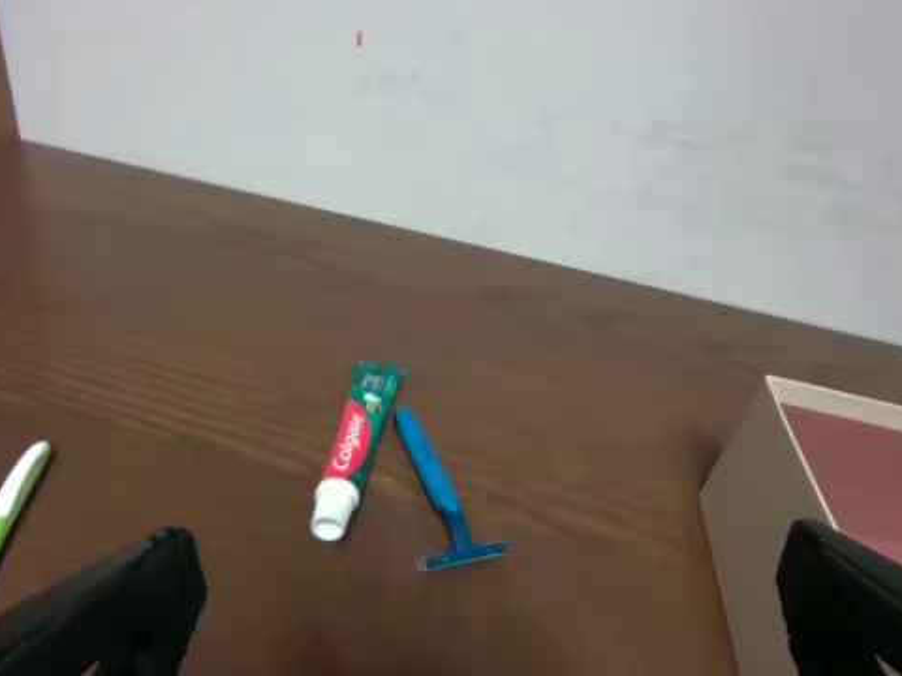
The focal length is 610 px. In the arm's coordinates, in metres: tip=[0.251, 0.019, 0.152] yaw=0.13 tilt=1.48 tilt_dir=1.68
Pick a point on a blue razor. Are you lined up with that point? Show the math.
Blue razor: at (465, 553)
Where the gripper would land if lowered straight down: below the picture
Gap right in the picture ~ 0.027 m
Gap up in the picture ~ 0.133 m
Picture right, in the arm's axes = (cos(yaw), sin(yaw)) = (cos(0.13), sin(0.13)) = (0.992, 0.130)
Picture up, in the arm's axes = (-sin(yaw), cos(yaw)) = (-0.130, 0.992)
Move = gap right * picture right + gap up * picture up = 0.027 * (0.992, 0.130) + 0.133 * (-0.130, 0.992) = (0.009, 0.135) m
New position = tip + move = (0.251, 0.019) + (0.009, 0.135) = (0.260, 0.154) m
Length of the move = sqrt(0.009**2 + 0.135**2) = 0.135 m
Lined up (within 0.02 m)? 0.135 >= 0.02, so no
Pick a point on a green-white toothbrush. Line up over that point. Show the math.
Green-white toothbrush: at (17, 485)
Where the gripper would land if lowered straight down: below the picture
Gap right in the picture ~ -0.179 m
Gap up in the picture ~ 0.135 m
Picture right, in the arm's axes = (cos(yaw), sin(yaw)) = (cos(0.13), sin(0.13)) = (0.992, 0.130)
Picture up, in the arm's axes = (-sin(yaw), cos(yaw)) = (-0.130, 0.992)
Move = gap right * picture right + gap up * picture up = -0.179 * (0.992, 0.130) + 0.135 * (-0.130, 0.992) = (-0.195, 0.111) m
New position = tip + move = (0.251, 0.019) + (-0.195, 0.111) = (0.056, 0.130) m
Length of the move = sqrt((-0.195)**2 + 0.111**2) = 0.224 m
Lined up before the move (within 0.02 m)? 0.224 >= 0.02, so no
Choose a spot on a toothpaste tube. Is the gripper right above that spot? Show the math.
Toothpaste tube: at (373, 376)
Where the gripper would land if lowered straight down: below the picture
Gap right in the picture ~ -0.035 m
Gap up in the picture ~ 0.255 m
Picture right, in the arm's axes = (cos(yaw), sin(yaw)) = (cos(0.13), sin(0.13)) = (0.992, 0.130)
Picture up, in the arm's axes = (-sin(yaw), cos(yaw)) = (-0.130, 0.992)
Move = gap right * picture right + gap up * picture up = -0.035 * (0.992, 0.130) + 0.255 * (-0.130, 0.992) = (-0.068, 0.248) m
New position = tip + move = (0.251, 0.019) + (-0.068, 0.248) = (0.183, 0.267) m
Length of the move = sqrt((-0.068)**2 + 0.248**2) = 0.257 m
Lined up (within 0.02 m)? 0.257 >= 0.02, so no
